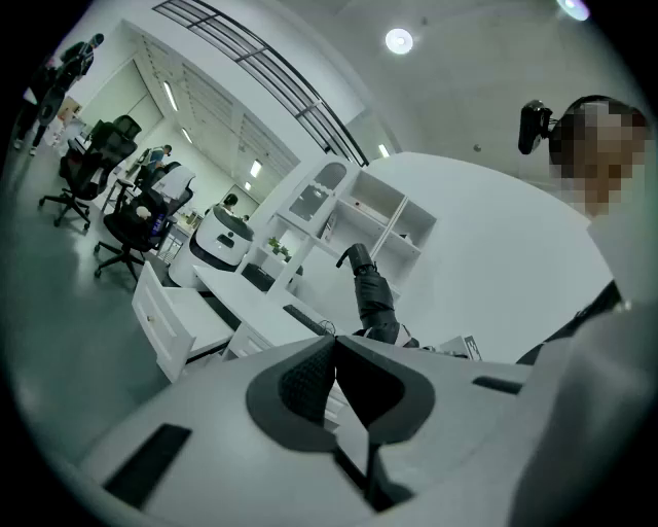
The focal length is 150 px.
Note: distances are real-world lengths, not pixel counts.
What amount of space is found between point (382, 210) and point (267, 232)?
913mm

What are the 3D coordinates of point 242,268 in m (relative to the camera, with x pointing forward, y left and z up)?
(0.958, 0.597, -0.047)

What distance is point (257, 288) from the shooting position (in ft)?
3.14

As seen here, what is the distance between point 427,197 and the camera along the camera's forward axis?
1.60 metres

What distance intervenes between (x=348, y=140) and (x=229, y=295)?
3402 millimetres

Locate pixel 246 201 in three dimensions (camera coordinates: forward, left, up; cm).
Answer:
(555.4, 340.6, 241.0)

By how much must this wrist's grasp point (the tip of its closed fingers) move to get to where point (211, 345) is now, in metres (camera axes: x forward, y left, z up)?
(0.333, 0.445, -0.255)

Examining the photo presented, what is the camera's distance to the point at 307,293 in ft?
5.66

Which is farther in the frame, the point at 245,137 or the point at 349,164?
the point at 245,137

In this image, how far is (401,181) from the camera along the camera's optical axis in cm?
204.1

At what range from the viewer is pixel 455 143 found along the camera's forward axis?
7.243 feet

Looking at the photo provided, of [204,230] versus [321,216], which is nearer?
[321,216]

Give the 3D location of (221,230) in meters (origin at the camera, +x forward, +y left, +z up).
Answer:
(1.192, 0.967, 0.275)

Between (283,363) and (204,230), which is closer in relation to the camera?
(283,363)

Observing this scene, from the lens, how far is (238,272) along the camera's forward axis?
95.0cm

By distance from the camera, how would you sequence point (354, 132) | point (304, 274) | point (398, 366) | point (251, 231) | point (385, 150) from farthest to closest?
point (385, 150), point (354, 132), point (304, 274), point (251, 231), point (398, 366)

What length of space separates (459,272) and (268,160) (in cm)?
402.1

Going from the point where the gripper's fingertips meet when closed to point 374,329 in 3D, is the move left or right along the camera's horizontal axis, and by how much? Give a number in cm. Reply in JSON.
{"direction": "right", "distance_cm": 4.5}

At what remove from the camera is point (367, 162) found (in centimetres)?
302.2

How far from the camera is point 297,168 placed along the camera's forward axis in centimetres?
215.2

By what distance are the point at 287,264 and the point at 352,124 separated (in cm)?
375.7

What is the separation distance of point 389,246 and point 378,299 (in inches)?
39.75

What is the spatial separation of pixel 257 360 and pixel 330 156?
130.8 centimetres

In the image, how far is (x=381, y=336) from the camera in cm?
16.9

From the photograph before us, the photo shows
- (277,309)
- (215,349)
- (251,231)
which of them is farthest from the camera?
(251,231)

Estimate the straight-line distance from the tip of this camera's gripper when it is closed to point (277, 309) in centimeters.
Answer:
85.7

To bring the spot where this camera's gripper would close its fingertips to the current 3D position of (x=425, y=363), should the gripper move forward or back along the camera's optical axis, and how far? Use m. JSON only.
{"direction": "back", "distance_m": 0.049}
